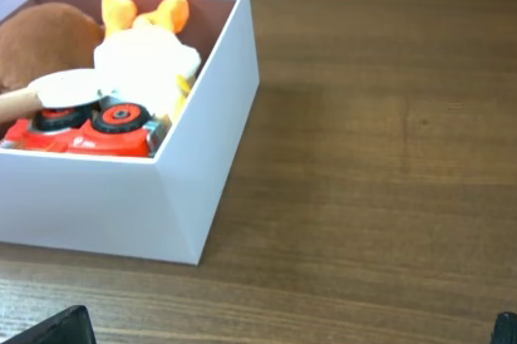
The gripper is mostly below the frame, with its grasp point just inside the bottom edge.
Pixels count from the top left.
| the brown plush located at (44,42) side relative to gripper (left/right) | left |
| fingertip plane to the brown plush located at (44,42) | 0.225 meters |
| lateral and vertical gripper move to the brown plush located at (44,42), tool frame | left by 0.180 meters; up by 0.040 meters |
